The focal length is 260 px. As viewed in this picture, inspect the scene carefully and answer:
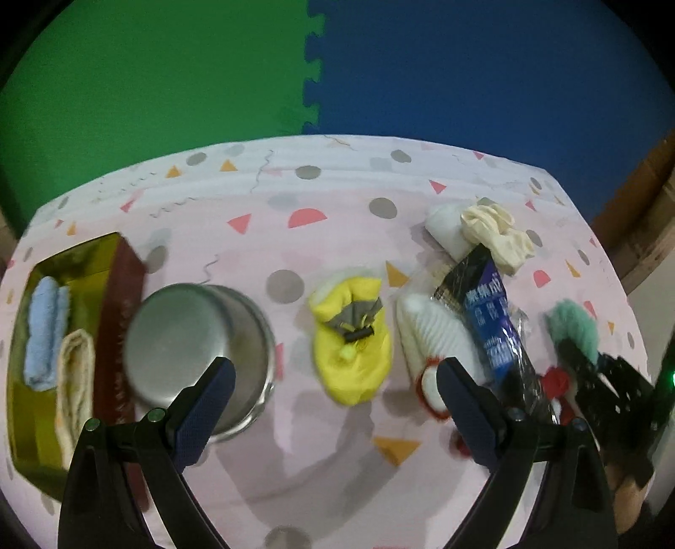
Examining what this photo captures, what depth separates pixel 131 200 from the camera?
0.257 metres

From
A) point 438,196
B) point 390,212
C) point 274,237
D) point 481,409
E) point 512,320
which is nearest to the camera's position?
point 481,409

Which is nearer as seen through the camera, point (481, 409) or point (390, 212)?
point (481, 409)

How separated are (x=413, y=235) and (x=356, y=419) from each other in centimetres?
18.3

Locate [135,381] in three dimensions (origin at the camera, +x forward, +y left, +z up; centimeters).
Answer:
(12.1, 12.8, -6.0)

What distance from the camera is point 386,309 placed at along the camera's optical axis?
0.682 feet

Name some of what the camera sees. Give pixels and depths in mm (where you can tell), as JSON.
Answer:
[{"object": "blue towel", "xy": [44, 333]}, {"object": "yellow soft pouch", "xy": [352, 337], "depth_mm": 164}, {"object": "gold box", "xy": [25, 414]}, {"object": "white folded cloth", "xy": [442, 226], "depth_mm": 225}, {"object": "upturned steel bowl", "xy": [199, 354], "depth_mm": 136}, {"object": "cream cloth", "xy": [75, 387]}]

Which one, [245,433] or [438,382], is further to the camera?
[245,433]

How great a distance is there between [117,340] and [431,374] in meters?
0.223

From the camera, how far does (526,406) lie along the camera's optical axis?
0.124 m

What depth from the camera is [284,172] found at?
29.0 cm

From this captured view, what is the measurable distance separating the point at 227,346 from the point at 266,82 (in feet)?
1.137

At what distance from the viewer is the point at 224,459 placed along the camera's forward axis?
137 millimetres

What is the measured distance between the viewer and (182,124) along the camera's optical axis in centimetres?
28.4

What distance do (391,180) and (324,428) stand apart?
10.94 inches

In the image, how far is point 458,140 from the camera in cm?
37.3

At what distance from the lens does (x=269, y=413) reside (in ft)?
0.521

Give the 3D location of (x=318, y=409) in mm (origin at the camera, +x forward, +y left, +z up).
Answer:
(164, 12, -83)
